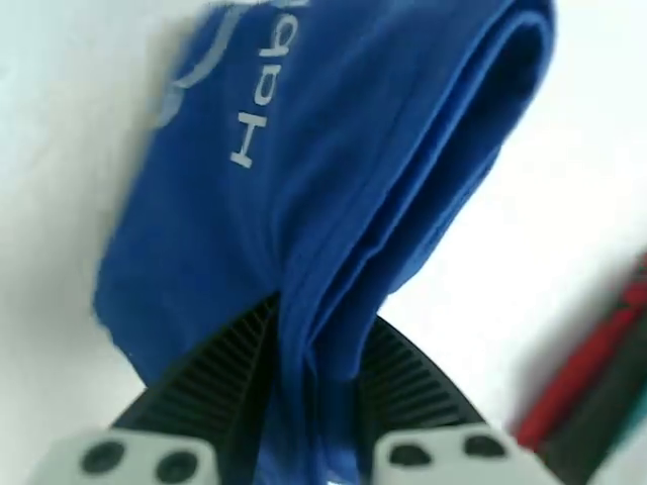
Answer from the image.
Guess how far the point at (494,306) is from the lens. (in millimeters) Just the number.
247
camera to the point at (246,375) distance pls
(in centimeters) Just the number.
9.9
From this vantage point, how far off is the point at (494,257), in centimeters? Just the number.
24.2
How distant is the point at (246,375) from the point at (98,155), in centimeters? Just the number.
17.0
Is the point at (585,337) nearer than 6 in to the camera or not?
no
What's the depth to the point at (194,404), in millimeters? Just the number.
88
